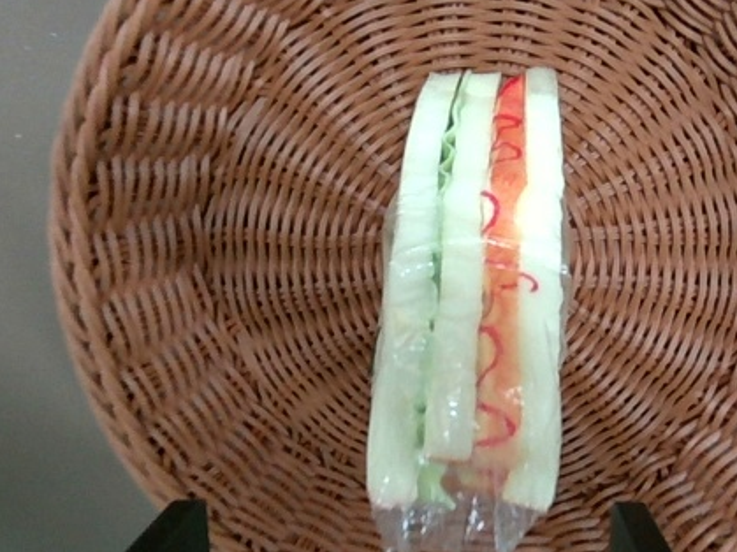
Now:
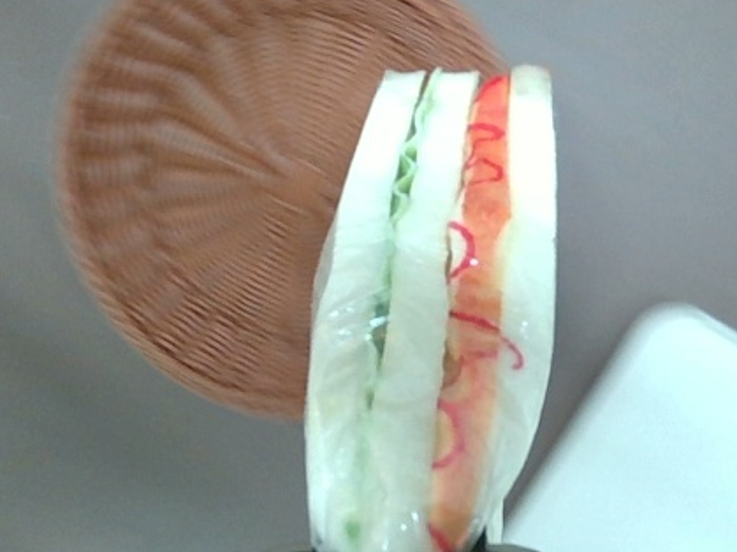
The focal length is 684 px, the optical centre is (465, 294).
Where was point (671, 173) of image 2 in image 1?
out of view
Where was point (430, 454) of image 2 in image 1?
moved
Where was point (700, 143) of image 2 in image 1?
out of view
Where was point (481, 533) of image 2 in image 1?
on the gripper
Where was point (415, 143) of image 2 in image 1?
moved
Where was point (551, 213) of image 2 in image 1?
moved
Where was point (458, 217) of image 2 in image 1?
moved
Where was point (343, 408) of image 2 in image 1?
moved
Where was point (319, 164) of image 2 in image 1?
hidden
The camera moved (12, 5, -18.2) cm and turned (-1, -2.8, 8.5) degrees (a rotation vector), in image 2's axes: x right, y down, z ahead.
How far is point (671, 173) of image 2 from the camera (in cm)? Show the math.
In image 1: out of view, so can't triangulate
Depth by eye ≈ 44.9 cm
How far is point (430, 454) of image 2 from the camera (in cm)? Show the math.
In image 1: it moved, so can't triangulate
Depth by eye ≈ 12.3 cm
